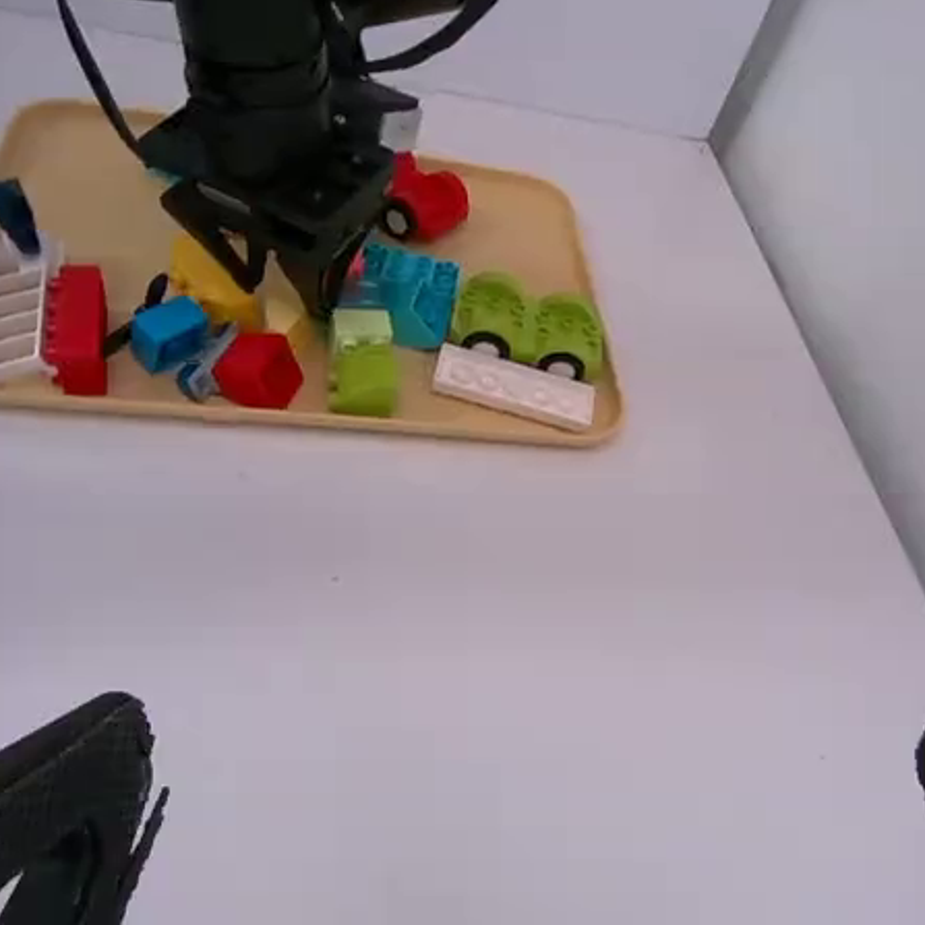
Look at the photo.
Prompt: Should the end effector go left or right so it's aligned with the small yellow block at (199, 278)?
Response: left

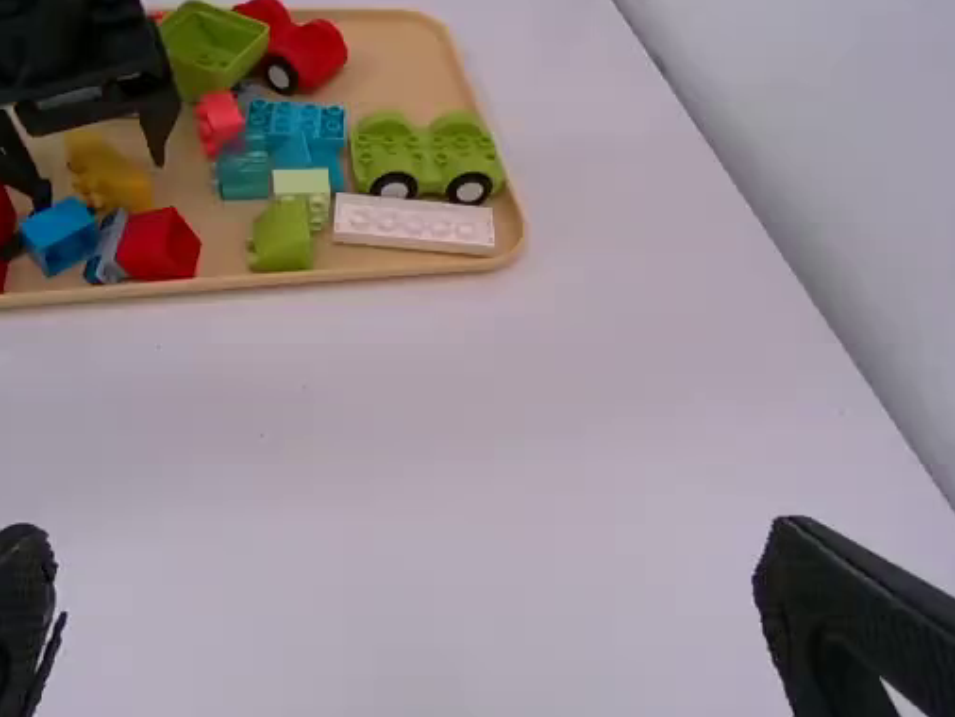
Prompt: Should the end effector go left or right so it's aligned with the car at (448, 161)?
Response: right

